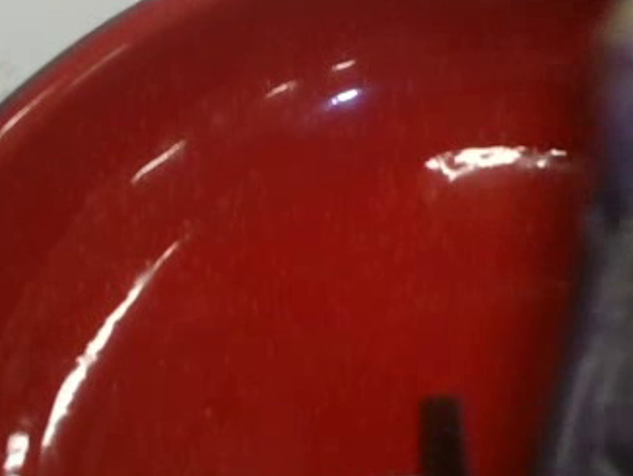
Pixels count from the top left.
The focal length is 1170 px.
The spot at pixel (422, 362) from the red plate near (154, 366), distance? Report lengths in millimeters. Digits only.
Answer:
52
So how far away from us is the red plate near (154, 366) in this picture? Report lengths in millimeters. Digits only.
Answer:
229
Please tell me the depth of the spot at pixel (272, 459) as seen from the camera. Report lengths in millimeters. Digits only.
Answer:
216
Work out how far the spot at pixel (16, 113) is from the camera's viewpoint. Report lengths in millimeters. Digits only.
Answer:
225
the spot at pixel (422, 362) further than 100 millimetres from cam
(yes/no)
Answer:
yes
